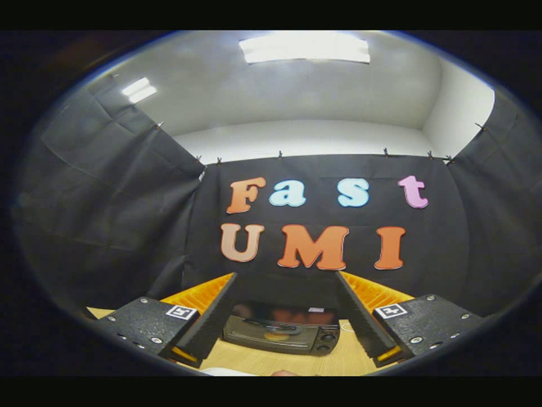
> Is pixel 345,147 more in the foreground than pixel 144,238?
No.
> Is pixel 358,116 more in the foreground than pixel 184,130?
Yes.
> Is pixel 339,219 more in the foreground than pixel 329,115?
Yes.
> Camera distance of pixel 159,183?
Around 1.1m.
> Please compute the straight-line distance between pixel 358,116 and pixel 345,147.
Around 0.7m.
